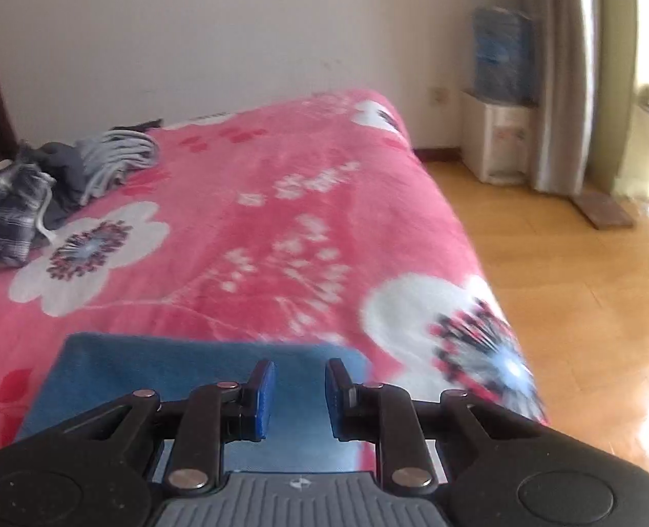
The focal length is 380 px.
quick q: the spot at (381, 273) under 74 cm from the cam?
Yes.
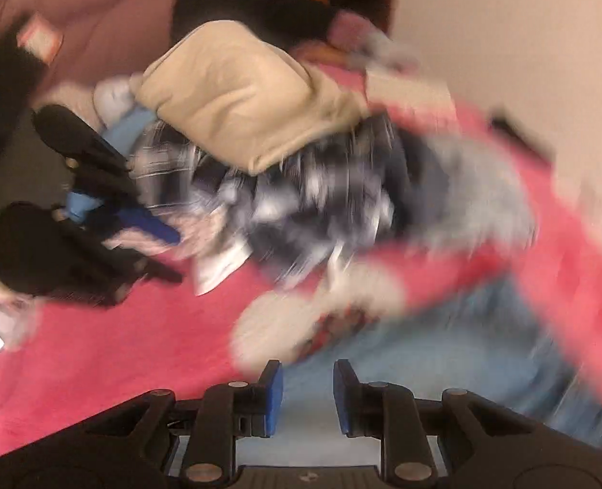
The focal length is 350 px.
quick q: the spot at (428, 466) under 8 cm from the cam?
Yes.
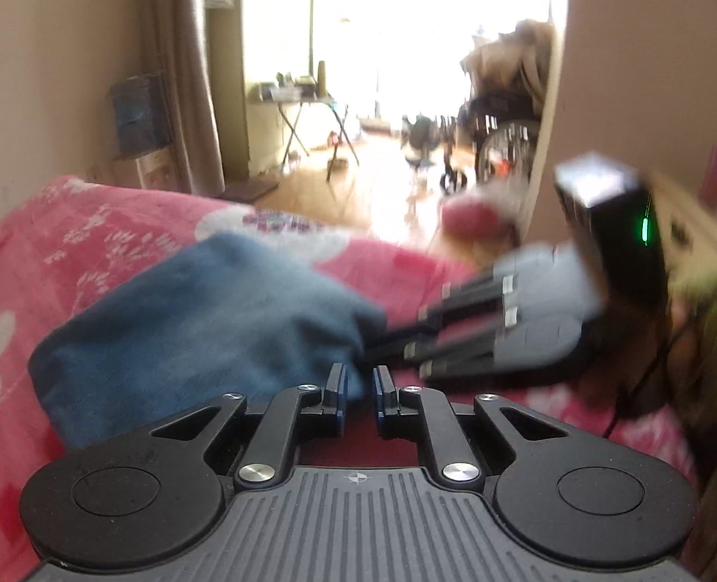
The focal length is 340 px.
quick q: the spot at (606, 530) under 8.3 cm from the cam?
Yes.
